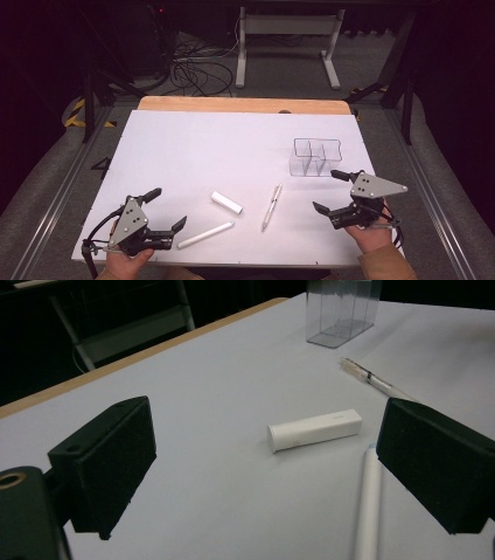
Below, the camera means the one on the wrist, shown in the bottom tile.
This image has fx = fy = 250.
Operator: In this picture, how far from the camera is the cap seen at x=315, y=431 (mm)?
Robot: about 239 millimeters
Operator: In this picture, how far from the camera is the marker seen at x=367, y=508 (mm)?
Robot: about 182 millimeters
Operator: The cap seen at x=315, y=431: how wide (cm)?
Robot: about 2.6 centimeters
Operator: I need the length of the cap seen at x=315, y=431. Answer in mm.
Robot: about 91 millimeters
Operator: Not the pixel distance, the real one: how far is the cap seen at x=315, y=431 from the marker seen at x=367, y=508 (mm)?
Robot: about 81 millimeters
